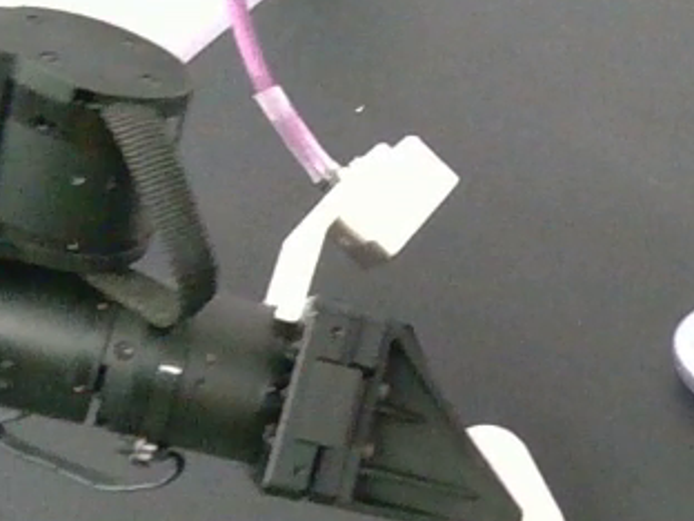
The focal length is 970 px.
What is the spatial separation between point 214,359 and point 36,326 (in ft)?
0.175

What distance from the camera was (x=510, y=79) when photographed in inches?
26.03

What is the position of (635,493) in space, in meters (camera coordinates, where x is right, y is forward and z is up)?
(0.127, 0.405, -0.102)

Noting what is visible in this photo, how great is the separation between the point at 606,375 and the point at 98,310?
0.821 ft

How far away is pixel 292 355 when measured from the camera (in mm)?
315

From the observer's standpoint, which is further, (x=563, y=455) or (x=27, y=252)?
(x=563, y=455)

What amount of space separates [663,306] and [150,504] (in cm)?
27.8

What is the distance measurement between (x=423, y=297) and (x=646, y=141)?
0.169 metres

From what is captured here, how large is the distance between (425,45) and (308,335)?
46.3 centimetres

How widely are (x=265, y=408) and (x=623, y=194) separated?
30.6 centimetres

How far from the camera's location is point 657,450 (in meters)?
0.416

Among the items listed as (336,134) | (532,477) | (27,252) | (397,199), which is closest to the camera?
(27,252)

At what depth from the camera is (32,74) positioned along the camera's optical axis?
0.281 metres

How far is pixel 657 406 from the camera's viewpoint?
43.3 cm

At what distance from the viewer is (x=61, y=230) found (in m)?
0.294

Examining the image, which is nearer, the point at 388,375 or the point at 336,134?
the point at 388,375

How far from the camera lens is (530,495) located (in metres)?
0.359

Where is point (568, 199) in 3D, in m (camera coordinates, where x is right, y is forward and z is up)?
(0.129, 0.555, 0.036)

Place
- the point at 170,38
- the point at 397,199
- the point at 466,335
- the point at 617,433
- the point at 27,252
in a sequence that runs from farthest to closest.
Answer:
the point at 170,38, the point at 466,335, the point at 617,433, the point at 397,199, the point at 27,252

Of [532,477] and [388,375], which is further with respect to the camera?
[532,477]

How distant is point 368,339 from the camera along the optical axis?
309 mm

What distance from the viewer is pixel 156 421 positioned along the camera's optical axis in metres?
0.314

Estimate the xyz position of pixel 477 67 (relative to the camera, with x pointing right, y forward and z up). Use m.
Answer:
(0.093, 0.683, 0.134)
